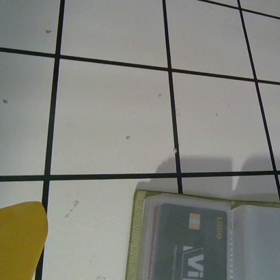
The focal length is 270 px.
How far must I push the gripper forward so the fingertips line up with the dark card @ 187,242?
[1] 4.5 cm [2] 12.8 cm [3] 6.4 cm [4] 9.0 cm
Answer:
3
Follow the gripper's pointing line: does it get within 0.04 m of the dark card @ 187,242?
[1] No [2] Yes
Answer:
1
